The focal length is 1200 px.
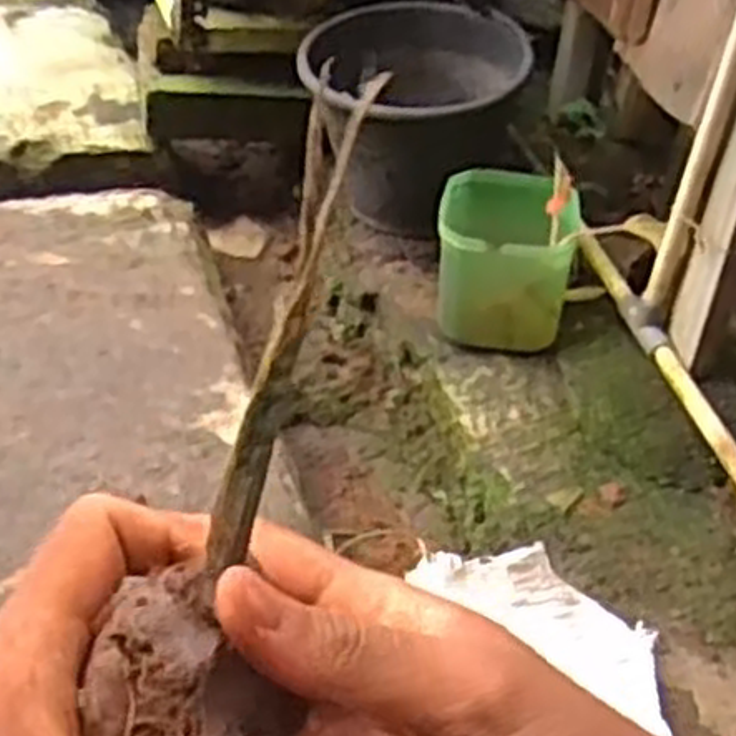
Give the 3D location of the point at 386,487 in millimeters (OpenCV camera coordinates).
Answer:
(23, 145, 1456)

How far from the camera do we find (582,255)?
144.7 centimetres

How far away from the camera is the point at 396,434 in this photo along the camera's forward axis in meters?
1.503

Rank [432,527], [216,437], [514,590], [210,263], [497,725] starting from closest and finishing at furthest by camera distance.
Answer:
[497,725], [514,590], [216,437], [432,527], [210,263]

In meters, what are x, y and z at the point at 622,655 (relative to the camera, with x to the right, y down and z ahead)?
(0.222, 0.251, 1.029)

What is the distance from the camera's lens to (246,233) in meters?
1.784

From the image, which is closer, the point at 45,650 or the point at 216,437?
the point at 45,650

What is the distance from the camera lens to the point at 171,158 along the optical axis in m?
1.735

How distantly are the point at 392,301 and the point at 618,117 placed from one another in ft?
1.555

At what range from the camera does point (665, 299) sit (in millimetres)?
1309

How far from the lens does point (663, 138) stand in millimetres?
1659

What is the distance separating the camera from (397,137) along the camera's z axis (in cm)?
156.7

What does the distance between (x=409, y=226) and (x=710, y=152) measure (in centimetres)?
51.6

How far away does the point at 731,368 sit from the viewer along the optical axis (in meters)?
1.280

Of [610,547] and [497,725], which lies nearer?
[497,725]

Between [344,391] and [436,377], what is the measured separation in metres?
0.211

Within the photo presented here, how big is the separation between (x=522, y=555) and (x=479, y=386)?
0.345 meters

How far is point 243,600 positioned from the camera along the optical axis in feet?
0.899

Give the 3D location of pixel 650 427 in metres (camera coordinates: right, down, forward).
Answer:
(0.308, 0.065, 1.285)

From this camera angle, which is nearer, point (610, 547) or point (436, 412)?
point (610, 547)

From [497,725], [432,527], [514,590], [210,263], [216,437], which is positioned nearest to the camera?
[497,725]

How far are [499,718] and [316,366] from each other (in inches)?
51.23

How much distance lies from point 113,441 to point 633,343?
587mm
